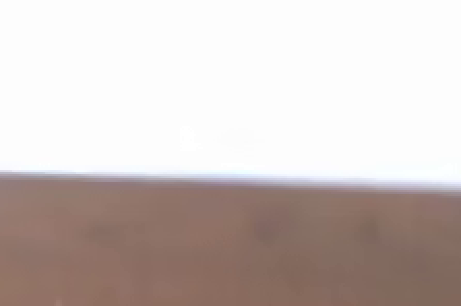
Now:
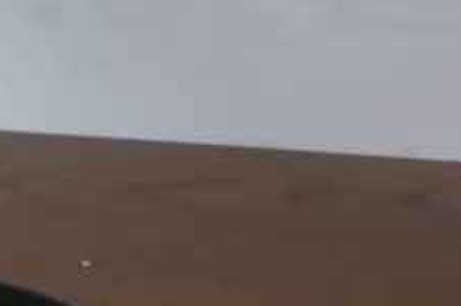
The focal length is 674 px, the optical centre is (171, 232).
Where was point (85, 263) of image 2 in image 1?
out of view
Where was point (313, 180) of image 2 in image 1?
[273, 212]
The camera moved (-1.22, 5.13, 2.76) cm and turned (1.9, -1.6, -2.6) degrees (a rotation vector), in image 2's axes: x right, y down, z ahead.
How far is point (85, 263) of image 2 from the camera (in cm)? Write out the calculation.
Same point in image 1: out of view, so can't triangulate
Estimated depth ~ 47.0 cm
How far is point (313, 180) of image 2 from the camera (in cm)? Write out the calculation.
Same point in image 1: (273, 212)
Lens distortion: small
Without the rotation = (273, 212) rotated by (-1.9, 1.6, 2.6) degrees = (293, 239)
Shift in y = 239 - 180 = 59 px
Pixels from centre = 239 - 232 = 7 px
Depth = (focal length * move down - pixels from centre * move ahead) / shift = (674 * 5.13 - 7 * 2.76) / 59 = (3457.62 - 19.32) / 59 = 3438.3 / 59 = 58.3 cm
